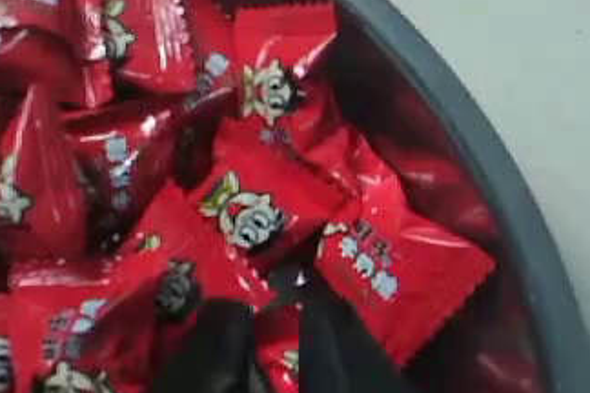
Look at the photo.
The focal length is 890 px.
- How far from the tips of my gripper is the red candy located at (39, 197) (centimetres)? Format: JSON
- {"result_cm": 5.7}
